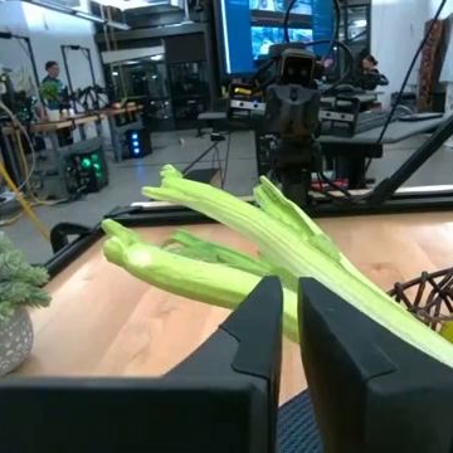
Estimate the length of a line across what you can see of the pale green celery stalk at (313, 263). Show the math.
Physical span ≈ 15.1 cm
Endpoints: (163, 179), (442, 337)
Span in pixels = √((442 − 163)² + (337 − 179)²) = 321 px
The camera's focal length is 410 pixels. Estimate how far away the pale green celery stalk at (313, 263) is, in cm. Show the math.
Distance from the camera = focal length × physical span / span in pixels = 410 × 15.1 / 321 = 19.3 cm
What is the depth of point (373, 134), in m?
1.235
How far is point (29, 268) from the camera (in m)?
0.383
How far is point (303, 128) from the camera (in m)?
0.549
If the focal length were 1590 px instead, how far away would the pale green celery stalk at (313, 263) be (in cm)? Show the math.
Distance from the camera = focal length × physical span / span in pixels = 1590 × 15.1 / 321 = 74.8 cm
